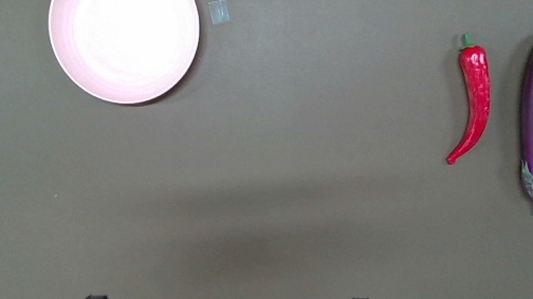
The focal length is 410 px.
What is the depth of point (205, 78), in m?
0.56
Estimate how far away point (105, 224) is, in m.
0.59
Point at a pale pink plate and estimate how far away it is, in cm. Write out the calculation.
Position in the image: (124, 24)
Endpoints: (49, 25), (199, 25)
Size in the image = 199 - 49 = 150 px
Physical size: about 19.7 cm
Depth = focal length * physical size / size in the image = 410 * 19.7 / 150 = 53.8 cm
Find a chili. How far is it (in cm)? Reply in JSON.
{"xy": [473, 103], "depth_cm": 54.8}
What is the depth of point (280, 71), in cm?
55.6
